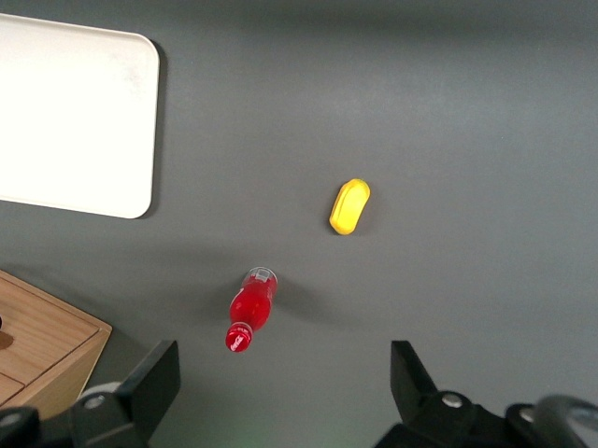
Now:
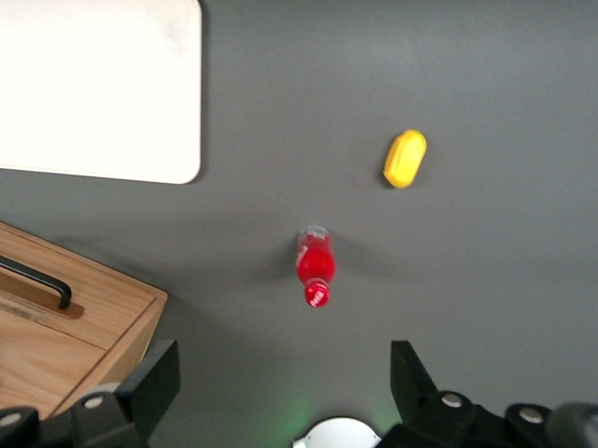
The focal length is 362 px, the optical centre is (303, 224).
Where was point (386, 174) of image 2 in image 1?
[331, 220]
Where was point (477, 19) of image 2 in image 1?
[421, 78]
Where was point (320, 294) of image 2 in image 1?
[240, 339]
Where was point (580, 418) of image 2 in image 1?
on the gripper
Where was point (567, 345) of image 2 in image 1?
hidden
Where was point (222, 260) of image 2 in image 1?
[169, 297]
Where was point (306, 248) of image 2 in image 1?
[241, 290]
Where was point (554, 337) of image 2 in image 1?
[508, 396]
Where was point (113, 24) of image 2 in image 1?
[77, 67]
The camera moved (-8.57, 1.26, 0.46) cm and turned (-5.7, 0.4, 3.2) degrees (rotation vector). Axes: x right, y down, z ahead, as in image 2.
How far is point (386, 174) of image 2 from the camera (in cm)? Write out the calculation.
In image 1: (331, 220)
Lens distortion: small
Corrected for the turn = (331, 220) rotated by (5.7, -0.4, -3.2) degrees = (327, 182)
Shift in x = 327 − 386 = -59 px
Pixels from centre = 327 − 303 = 24 px
Depth = (focal length × move right − pixels from centre × move ahead) / shift = (362 × (-8.57) − 24 × 0.46) / (-59) = (-3102.34 − 11.04) / (-59) = -3113.38 / (-59) = 52.8 cm
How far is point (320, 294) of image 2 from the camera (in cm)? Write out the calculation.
In image 1: (240, 339)
Lens distortion: small
Corrected for the turn = (240, 339) rotated by (5.7, -0.4, -3.2) degrees = (244, 304)
Shift in x = 244 − 320 = -76 px
Pixels from centre = 244 − 303 = -59 px
Depth = (focal length × move right − pixels from centre × move ahead) / shift = (362 × (-8.57) − (-59) × 0.46) / (-76) = (-3102.34 − (-27.14)) / (-76) = -3075.2 / (-76) = 40.5 cm
